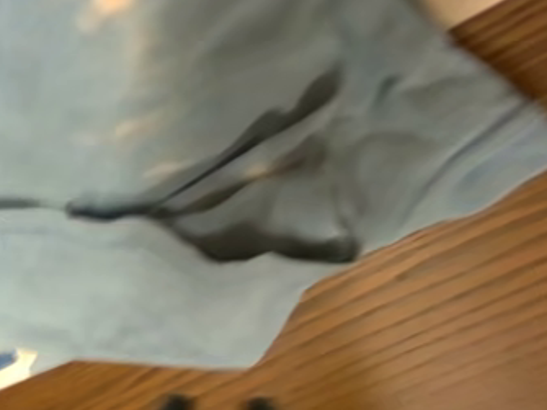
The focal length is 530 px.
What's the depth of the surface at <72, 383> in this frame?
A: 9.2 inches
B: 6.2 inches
A: 9.2 inches
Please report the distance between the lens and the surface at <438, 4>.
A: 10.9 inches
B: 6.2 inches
B: 6.2 inches
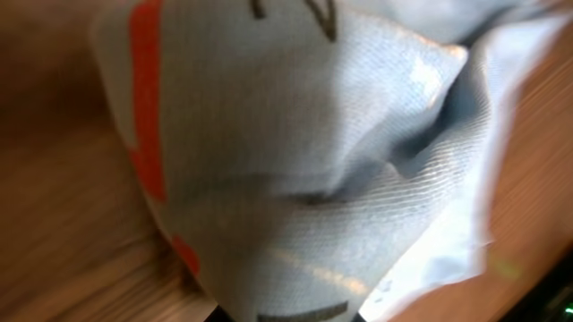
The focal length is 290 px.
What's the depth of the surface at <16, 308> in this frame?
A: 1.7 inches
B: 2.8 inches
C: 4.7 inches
C: 4.7 inches
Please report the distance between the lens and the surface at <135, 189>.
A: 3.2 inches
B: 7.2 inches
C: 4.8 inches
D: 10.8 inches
C: 4.8 inches
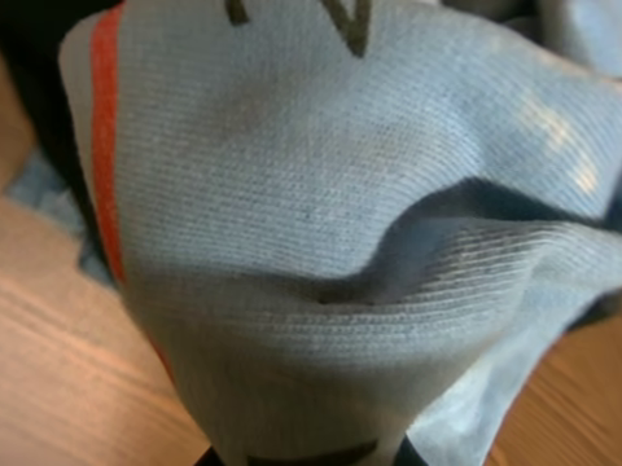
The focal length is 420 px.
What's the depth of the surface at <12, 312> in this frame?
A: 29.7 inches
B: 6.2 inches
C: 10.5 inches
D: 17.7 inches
C: 10.5 inches
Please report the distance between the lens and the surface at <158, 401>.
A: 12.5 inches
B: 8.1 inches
A: 12.5 inches
